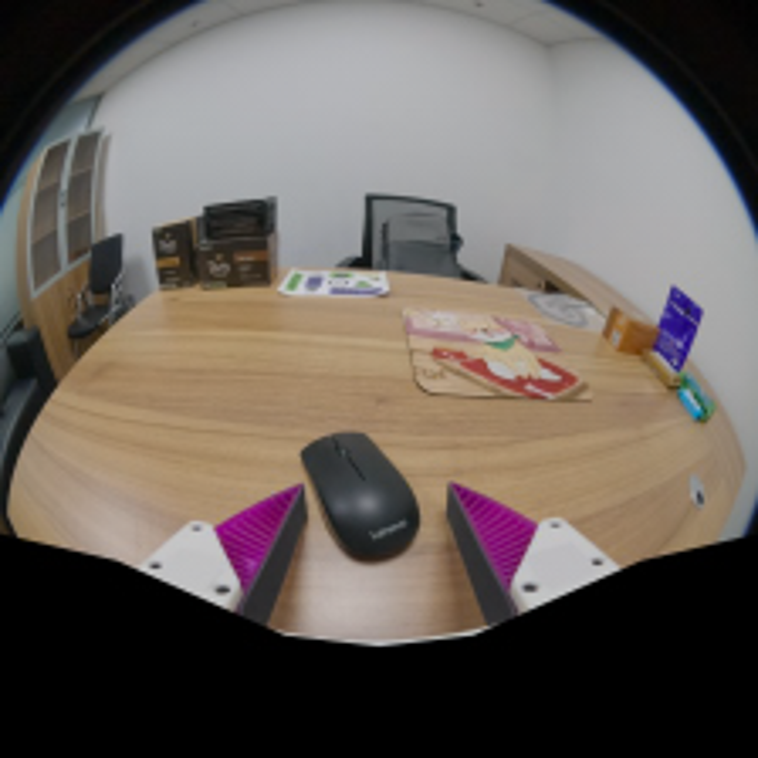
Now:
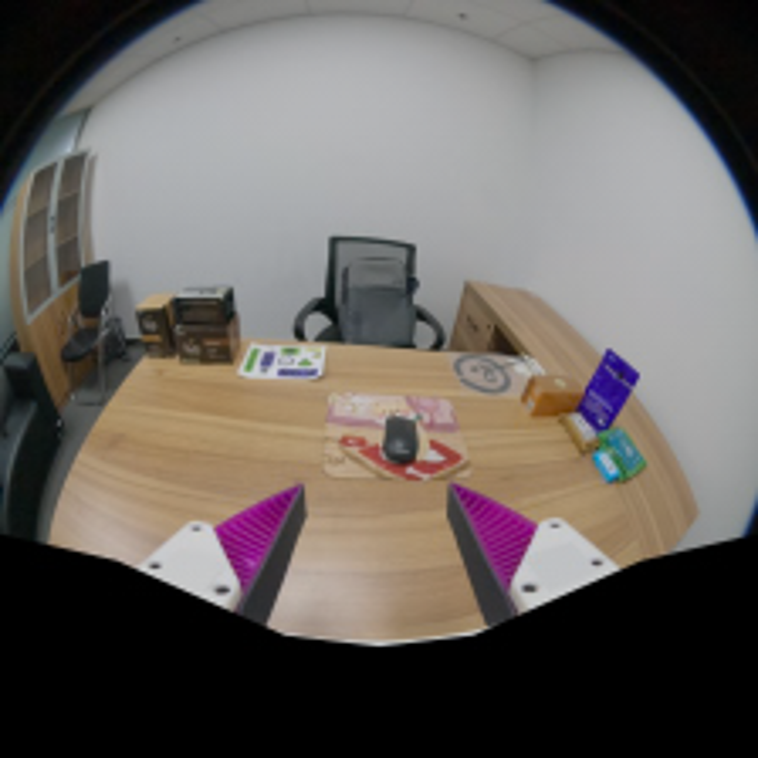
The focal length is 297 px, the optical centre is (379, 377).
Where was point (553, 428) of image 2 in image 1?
[639, 364]
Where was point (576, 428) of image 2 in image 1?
[661, 363]
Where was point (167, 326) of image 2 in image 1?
[189, 246]
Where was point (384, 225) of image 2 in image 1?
[417, 190]
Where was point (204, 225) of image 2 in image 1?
[226, 193]
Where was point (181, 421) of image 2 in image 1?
[197, 339]
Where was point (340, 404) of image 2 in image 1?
[418, 319]
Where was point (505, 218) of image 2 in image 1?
[537, 188]
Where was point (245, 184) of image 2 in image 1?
[270, 150]
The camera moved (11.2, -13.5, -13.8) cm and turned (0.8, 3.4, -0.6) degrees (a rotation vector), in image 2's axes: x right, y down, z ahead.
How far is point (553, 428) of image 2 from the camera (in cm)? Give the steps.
Same point in image 1: (639, 364)
Lens distortion: too large to triangulate
Depth by eye ≈ 60.4 cm
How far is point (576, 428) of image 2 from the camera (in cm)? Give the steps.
Same point in image 1: (661, 363)
Lens distortion: too large to triangulate
Depth by eye ≈ 56.8 cm
